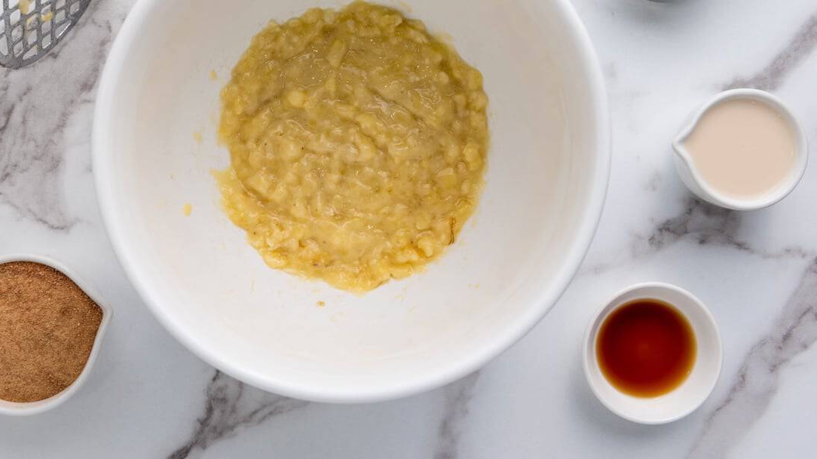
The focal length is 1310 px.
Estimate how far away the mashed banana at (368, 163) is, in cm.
70.2
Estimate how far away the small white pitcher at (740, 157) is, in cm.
69.9
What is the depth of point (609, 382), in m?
0.71
